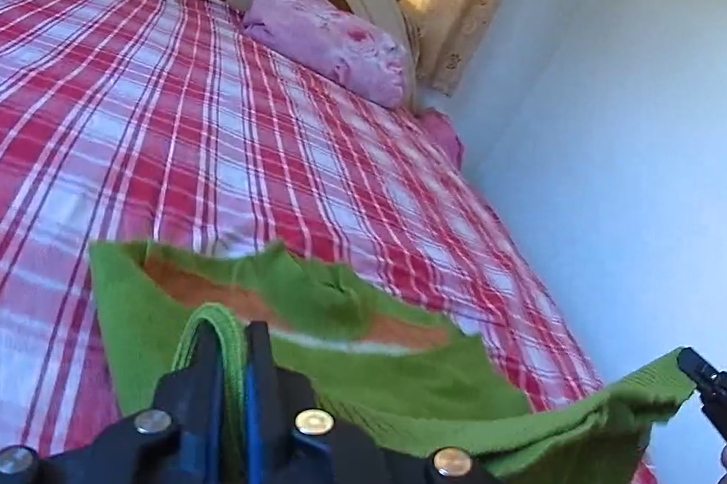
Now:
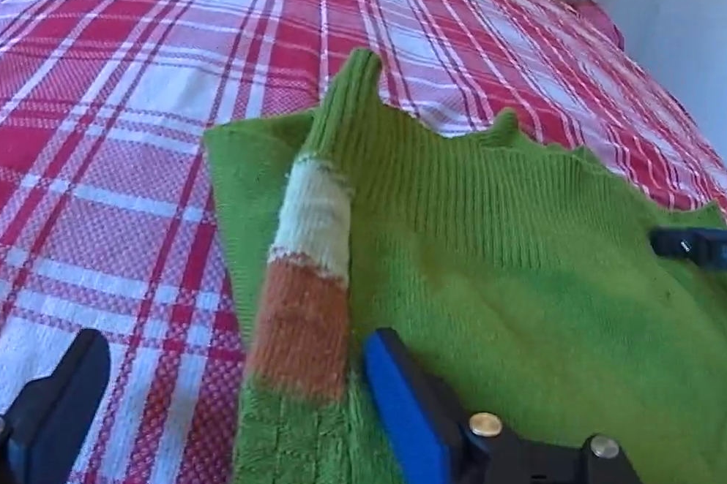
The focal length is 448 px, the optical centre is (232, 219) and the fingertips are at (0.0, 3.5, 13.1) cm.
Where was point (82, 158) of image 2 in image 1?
[15, 249]
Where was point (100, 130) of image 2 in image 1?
[24, 232]
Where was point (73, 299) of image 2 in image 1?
[16, 331]
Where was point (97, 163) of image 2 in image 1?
[23, 254]
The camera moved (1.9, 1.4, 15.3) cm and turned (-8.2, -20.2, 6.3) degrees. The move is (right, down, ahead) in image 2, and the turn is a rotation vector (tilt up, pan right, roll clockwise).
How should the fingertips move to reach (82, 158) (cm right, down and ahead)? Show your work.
Match in image 1: (15, 249)
Lens distortion: too large to triangulate
Estimated depth ≈ 18.3 cm
Right of the camera ≈ -6.4 cm
Down from the camera ≈ -2.6 cm
Offset = (right, down, depth) − fingertips = (-6.4, -2.6, 18.3) − (0.0, 3.5, 13.1) = (-6.4, -6.1, 5.2) cm
Is that point where the fingertips would close? no
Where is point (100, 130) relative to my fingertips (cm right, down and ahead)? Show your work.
Match in image 1: (24, 232)
Lens distortion: too large to triangulate
Estimated depth ≈ 19.6 cm
Right of the camera ≈ -6.0 cm
Down from the camera ≈ -4.1 cm
Offset = (right, down, depth) − fingertips = (-6.0, -4.1, 19.6) − (0.0, 3.5, 13.1) = (-6.0, -7.6, 6.5) cm
Is that point where the fingertips would close? no
